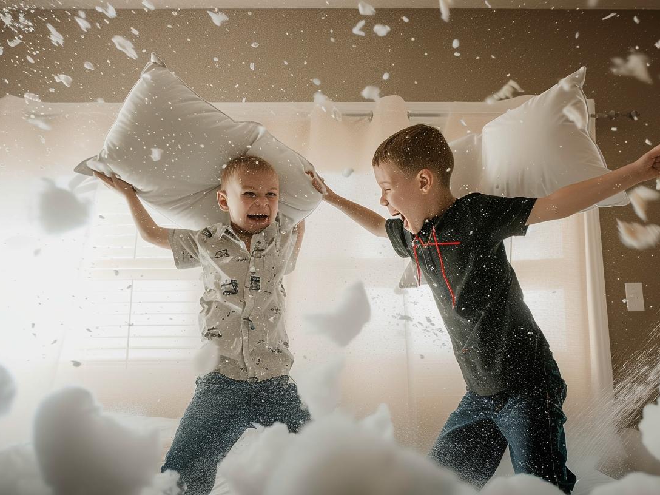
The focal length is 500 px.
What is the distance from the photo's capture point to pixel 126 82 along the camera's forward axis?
1.66 meters

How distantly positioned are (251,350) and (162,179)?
398mm

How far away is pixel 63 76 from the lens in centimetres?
175

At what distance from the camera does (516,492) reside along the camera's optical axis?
57cm

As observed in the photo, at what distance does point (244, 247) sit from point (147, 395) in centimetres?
67

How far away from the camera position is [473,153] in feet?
3.59

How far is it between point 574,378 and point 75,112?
1.81 metres

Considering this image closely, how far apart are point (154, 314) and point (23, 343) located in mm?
334

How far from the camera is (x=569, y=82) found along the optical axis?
103cm

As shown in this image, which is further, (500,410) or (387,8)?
(387,8)

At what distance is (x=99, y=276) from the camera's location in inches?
59.4

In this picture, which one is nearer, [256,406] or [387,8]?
[256,406]

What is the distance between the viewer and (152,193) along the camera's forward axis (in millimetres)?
1043

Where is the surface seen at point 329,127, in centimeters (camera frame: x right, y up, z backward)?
(0, 40, -164)

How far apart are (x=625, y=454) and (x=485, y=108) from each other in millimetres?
1112

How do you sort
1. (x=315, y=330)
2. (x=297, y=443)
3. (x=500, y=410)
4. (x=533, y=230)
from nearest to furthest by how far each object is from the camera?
(x=297, y=443)
(x=500, y=410)
(x=315, y=330)
(x=533, y=230)

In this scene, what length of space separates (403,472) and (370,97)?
1411 millimetres

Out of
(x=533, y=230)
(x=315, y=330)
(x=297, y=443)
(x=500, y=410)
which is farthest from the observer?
(x=533, y=230)

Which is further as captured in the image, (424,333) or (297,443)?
(424,333)

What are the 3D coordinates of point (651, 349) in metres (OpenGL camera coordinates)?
(1.08, -0.34, -1.61)

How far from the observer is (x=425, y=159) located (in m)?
0.92

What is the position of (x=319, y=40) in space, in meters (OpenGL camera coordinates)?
(-0.03, 0.71, -1.71)

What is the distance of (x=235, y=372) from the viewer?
0.90 meters
